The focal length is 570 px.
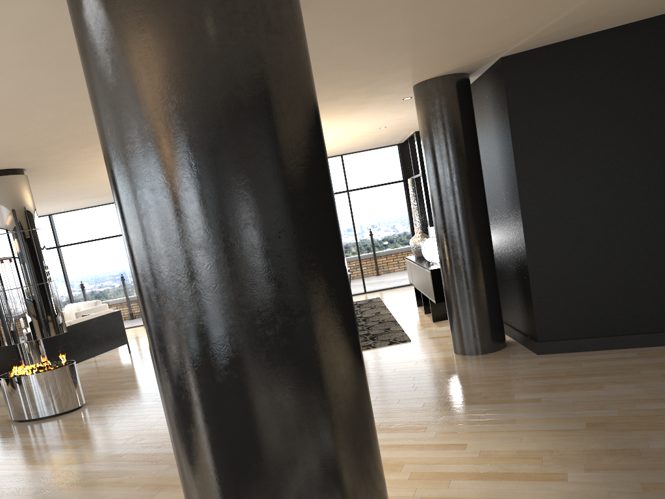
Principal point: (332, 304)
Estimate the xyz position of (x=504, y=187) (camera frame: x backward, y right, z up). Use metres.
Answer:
(-5.61, 1.68, 1.14)

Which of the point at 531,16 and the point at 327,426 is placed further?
the point at 531,16

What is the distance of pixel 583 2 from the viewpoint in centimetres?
387

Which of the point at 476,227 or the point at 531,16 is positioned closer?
the point at 531,16

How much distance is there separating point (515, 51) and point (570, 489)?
12.2 ft

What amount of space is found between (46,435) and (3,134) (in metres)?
2.96

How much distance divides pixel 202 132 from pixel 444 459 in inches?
101

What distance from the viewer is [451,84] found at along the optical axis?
17.7 ft

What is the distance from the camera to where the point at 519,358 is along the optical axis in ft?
17.9

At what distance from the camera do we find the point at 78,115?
4.41 metres

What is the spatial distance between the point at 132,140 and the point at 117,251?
11181mm

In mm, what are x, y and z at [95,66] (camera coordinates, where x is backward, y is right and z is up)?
(-2029, -840, 842)

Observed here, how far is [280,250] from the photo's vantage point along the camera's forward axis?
2164 mm

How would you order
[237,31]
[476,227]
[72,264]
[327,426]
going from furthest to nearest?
1. [72,264]
2. [476,227]
3. [327,426]
4. [237,31]

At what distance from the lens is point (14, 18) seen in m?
2.51

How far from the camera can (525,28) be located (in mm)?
4247

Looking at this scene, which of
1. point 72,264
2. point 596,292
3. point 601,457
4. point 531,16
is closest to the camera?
point 601,457

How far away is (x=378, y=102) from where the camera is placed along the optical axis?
6.18 metres

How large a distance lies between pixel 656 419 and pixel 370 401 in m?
2.24

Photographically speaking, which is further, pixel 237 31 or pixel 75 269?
pixel 75 269

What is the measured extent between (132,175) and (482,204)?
424 cm

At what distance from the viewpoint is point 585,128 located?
4.94 meters

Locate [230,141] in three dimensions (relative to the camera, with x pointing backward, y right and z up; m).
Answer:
(-2.06, -0.36, 0.58)
